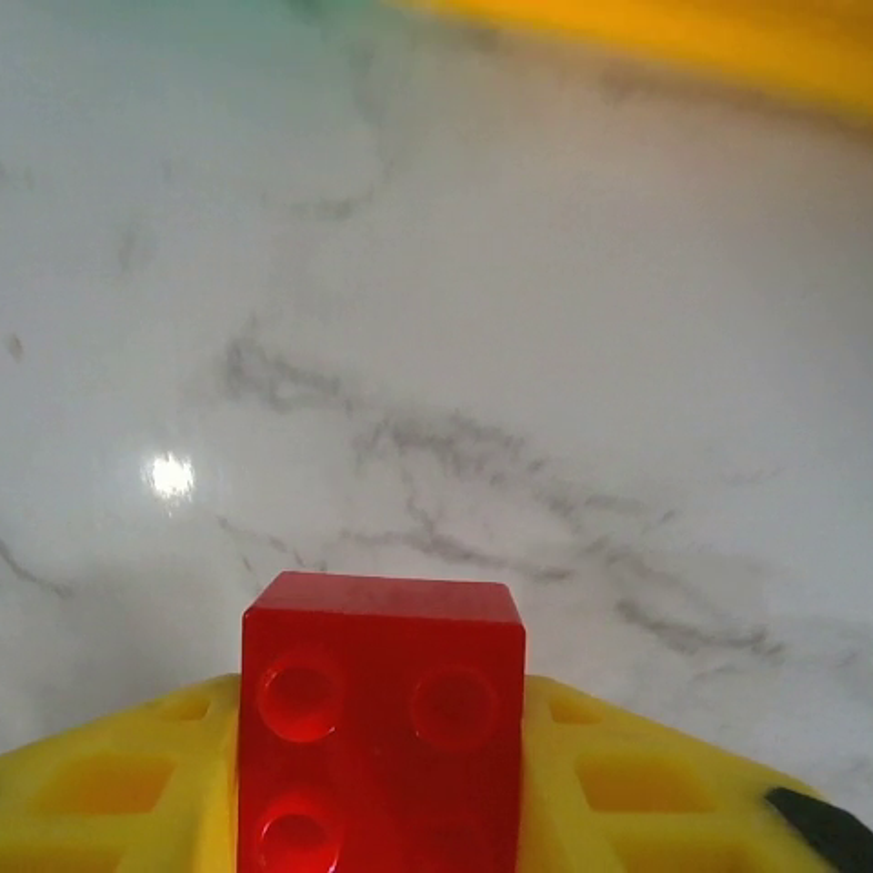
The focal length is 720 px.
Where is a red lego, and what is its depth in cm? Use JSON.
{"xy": [382, 682], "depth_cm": 7.8}
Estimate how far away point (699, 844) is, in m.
0.057
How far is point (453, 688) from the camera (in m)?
0.077
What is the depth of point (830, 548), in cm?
12.9
